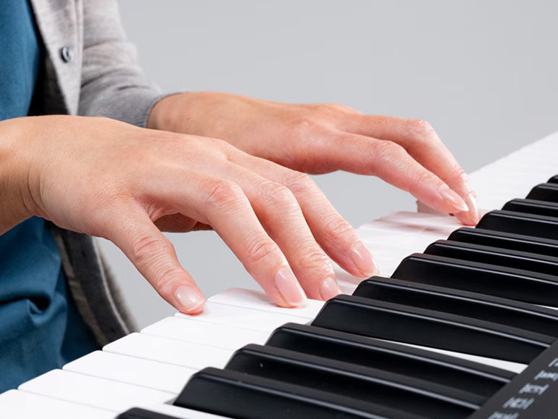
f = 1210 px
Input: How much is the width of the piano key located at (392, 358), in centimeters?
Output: 0.9cm
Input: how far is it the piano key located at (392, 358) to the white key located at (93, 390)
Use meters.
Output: 0.101m
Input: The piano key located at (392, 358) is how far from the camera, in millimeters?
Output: 411mm
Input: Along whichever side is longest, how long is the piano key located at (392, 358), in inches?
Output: 3.2in
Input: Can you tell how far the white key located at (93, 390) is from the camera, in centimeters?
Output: 40.0cm
